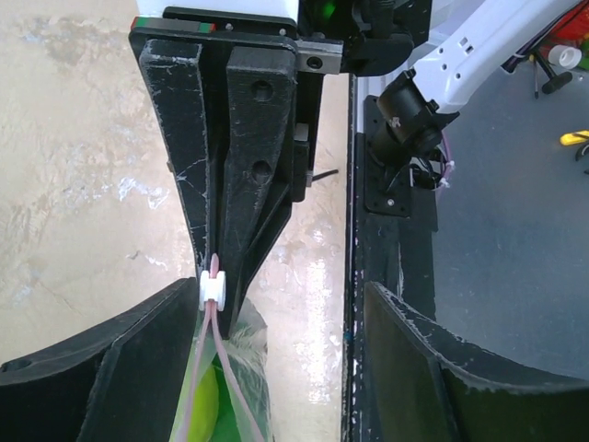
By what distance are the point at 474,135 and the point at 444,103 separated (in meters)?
0.257

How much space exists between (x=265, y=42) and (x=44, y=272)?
1.343 ft

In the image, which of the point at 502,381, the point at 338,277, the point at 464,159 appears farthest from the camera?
the point at 464,159

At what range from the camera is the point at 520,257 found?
58.4 cm

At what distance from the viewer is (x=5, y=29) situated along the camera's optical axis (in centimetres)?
52.5

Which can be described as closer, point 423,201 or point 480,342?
point 480,342

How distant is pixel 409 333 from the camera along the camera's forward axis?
0.092 metres

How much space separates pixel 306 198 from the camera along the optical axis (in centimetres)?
54.0

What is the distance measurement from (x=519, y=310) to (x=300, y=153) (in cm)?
50.4

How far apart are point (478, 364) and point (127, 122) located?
533 mm

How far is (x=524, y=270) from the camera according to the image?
22.71 inches

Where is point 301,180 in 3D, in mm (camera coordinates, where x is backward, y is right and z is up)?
(-204, 4, 21)

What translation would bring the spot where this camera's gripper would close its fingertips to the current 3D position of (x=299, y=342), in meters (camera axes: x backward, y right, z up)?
(-0.319, 0.011, -0.117)

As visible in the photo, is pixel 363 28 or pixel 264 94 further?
pixel 363 28

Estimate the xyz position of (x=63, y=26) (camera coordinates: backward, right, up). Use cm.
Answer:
(-54.8, -31.9, 26.9)

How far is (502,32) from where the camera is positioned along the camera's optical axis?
37.6cm

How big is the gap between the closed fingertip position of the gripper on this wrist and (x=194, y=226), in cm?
4.6

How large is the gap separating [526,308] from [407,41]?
466 mm

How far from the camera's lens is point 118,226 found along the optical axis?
0.465 m

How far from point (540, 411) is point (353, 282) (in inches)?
18.55

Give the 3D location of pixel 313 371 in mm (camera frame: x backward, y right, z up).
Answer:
(-458, 22, -174)

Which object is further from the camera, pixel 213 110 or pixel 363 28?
pixel 363 28

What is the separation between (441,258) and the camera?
54.9 centimetres

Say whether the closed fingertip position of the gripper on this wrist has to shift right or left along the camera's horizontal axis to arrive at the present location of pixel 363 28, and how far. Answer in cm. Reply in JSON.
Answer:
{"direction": "right", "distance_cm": 4.6}

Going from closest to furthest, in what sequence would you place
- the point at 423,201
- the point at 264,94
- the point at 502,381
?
the point at 502,381 → the point at 264,94 → the point at 423,201

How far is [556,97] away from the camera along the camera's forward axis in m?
0.744

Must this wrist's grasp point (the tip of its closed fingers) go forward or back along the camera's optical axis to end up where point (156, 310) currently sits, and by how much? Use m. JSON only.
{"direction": "back", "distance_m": 0.041}
